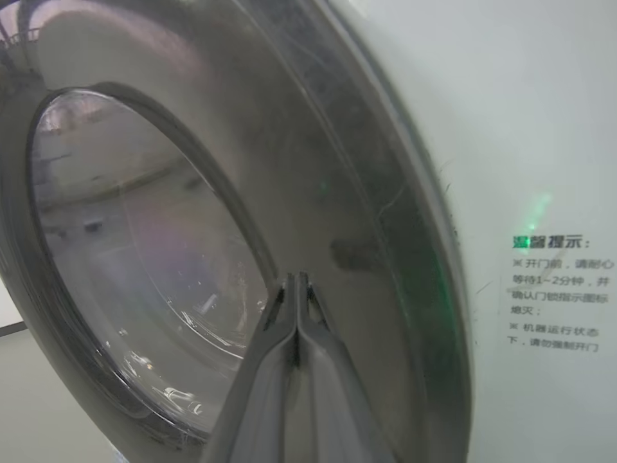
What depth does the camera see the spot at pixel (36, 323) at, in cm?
about 28.5 cm

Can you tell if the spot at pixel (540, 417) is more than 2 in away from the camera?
yes

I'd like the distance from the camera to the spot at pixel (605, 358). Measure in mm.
about 105 mm

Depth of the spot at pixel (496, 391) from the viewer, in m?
about 0.136 m

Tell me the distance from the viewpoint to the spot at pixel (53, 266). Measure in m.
about 0.284 m

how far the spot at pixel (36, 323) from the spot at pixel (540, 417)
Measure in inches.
about 15.4 in

